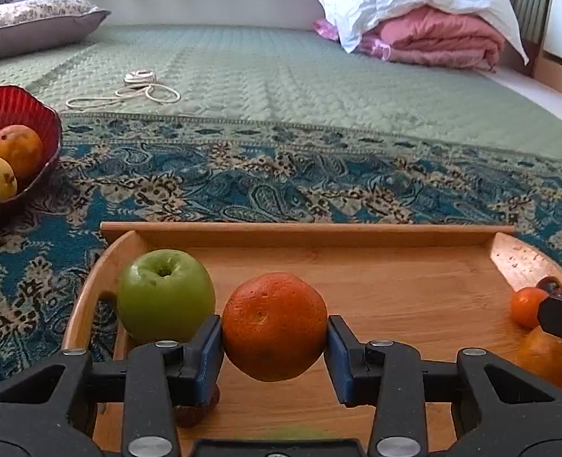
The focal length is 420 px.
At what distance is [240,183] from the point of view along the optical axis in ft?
1.391

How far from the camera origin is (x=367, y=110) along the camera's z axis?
720 millimetres

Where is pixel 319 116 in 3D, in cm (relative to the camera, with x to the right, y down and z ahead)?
(6.3, -18.3, 67.5)

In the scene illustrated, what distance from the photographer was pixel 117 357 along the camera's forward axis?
0.227 metres

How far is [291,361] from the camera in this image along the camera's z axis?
0.132 m

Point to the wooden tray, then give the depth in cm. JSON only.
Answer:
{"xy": [393, 262], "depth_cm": 34.3}

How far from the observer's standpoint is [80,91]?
2.278 feet

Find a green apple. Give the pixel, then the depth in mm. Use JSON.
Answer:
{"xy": [164, 296], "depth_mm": 218}

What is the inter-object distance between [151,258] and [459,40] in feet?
4.322

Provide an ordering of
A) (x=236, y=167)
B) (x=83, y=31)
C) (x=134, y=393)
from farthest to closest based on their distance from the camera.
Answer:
1. (x=83, y=31)
2. (x=236, y=167)
3. (x=134, y=393)

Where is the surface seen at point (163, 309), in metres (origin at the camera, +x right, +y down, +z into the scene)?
(-0.063, 0.043, 0.218)

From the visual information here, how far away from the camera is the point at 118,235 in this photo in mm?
311

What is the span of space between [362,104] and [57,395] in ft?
2.521

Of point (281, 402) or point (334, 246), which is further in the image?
point (334, 246)

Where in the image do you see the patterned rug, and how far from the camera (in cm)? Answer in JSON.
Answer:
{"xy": [336, 188], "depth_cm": 45.2}

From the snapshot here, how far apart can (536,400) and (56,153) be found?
0.424 m

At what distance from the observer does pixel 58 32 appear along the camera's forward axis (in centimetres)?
101.4

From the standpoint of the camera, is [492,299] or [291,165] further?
[291,165]

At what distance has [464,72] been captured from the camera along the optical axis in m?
1.245

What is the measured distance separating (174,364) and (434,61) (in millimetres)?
1365
